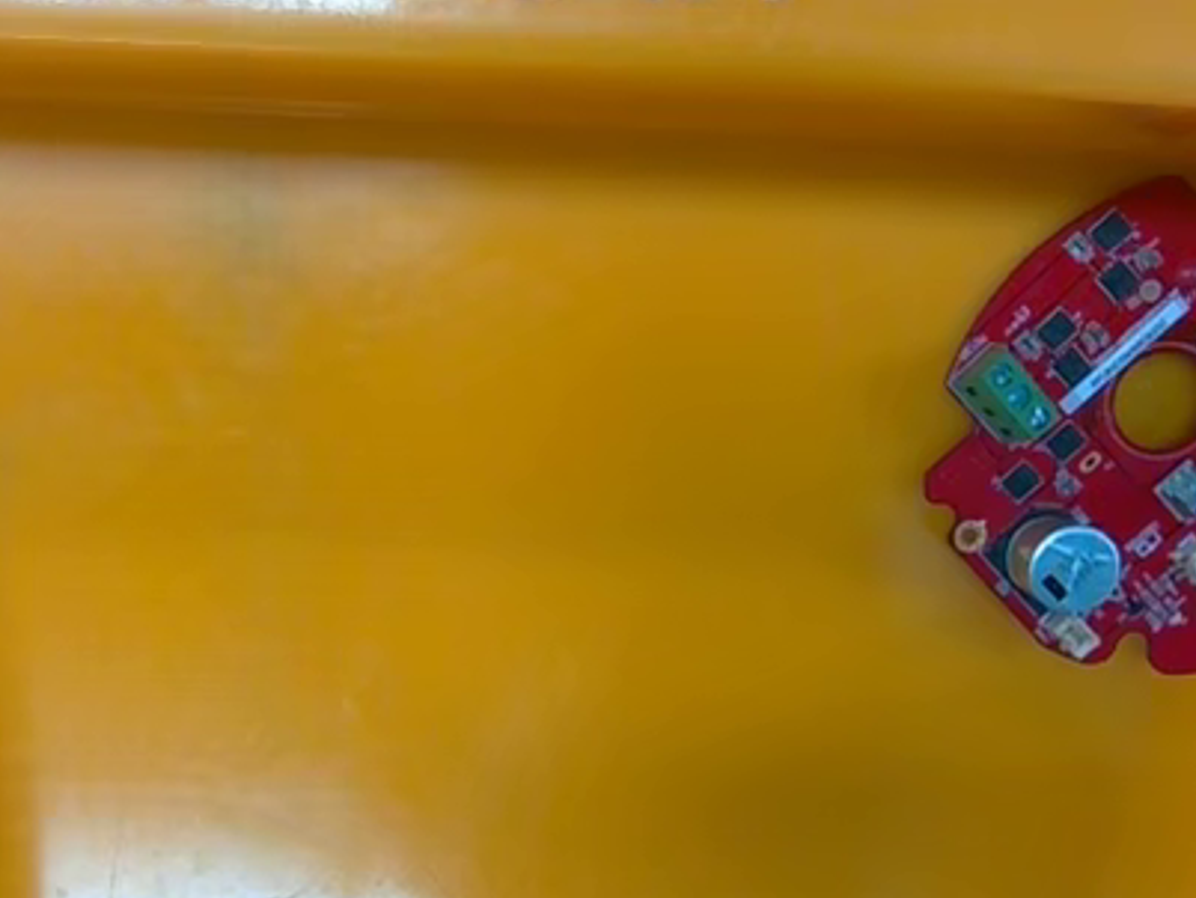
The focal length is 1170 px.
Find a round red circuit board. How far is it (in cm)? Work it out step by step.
Position in the image: (1135, 432)
Endpoints: (1109, 200), (1109, 652)
Size in the image = 652 - 200 = 452 px
Physical size: about 8.4 cm
Distance = focal length * physical size / size in the image = 1170 * 8.4 / 452 = 21.7 cm
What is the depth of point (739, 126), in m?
0.19
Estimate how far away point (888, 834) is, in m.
0.26
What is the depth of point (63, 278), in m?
0.21
